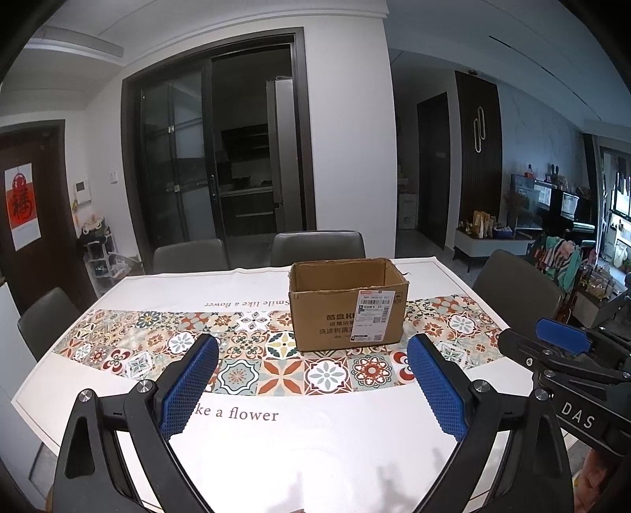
What depth does the camera see the surface at <345, 193> at? [centimeters] Roughly is fine. Leave out the unit. Answer: 160
What depth does the camera see the open cardboard box at pixel <347, 306> at? [centimeters] Roughly is fine. Leave out the unit. Answer: 46
What depth does the camera see the table at pixel <316, 446> at? [centimeters] Roughly is fine. Leave out the unit. Answer: 30
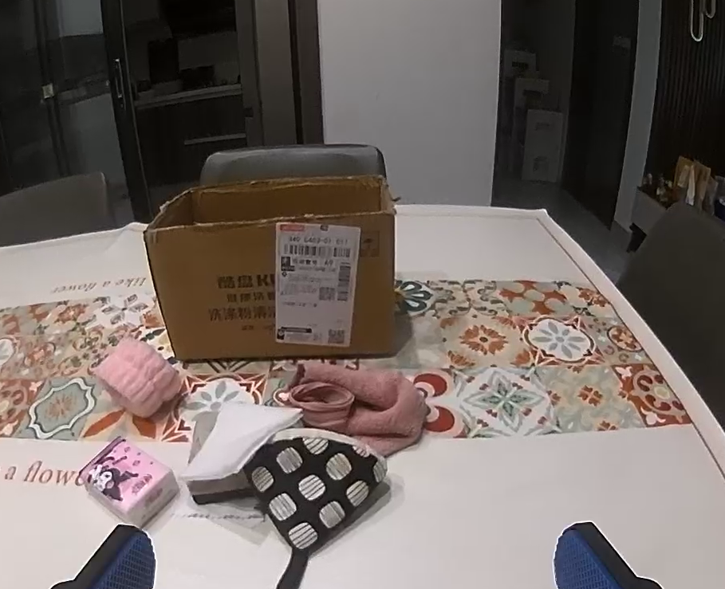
What depth does the camera see the pink cloth at pixel <365, 403> at? [centimeters] Roughly is fine. Leave out the unit. Answer: 41
What depth does the camera see the surface at <573, 191> at? [centimeters] Roughly is fine. Leave out the unit. Answer: 342
What depth does the camera see the surface at <717, 183> at? [centimeters] Roughly is fine. Leave out the unit. Answer: 208
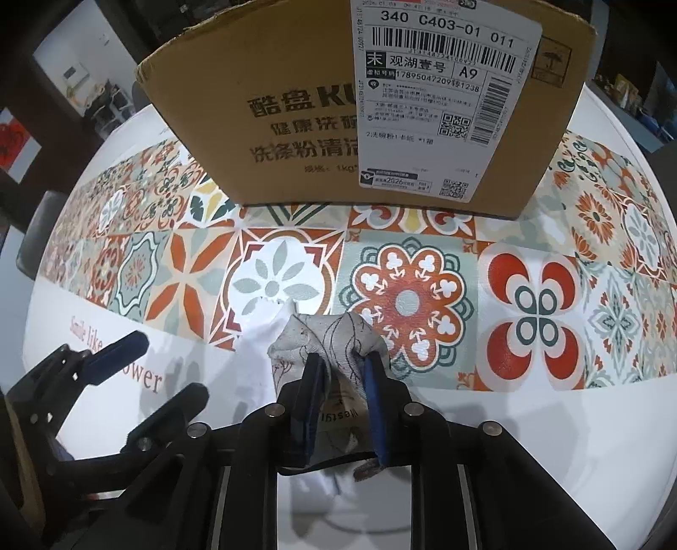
What depth does the camera see the printed cloth at pixel <326, 338> at? [centimeters] Roughly is fine. Leave out the unit. Answer: 12
What depth does the camera see the surface at <484, 110> at? [centimeters] Roughly is fine. Leave out the unit. Answer: 8
What depth does the camera see the surface at <177, 107> at? [centimeters] Roughly is fine. Leave out the unit. Answer: 10
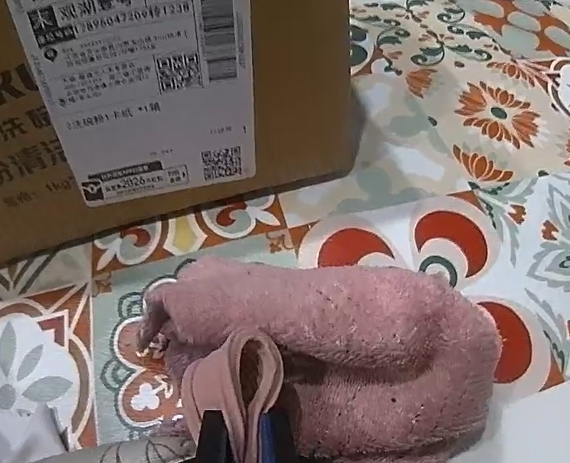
What depth does the camera see the dusty-pink towel at pixel <358, 353> at? [centimeters] Roughly is fine. Leave out the unit. Answer: 13
What depth does the camera see the surface at <62, 189> at? [centimeters] Roughly is fine. Leave out the unit. Answer: 18
What depth does the camera see the surface at <368, 462> at? [centimeters] Roughly is fine. Leave out the unit. Answer: 14
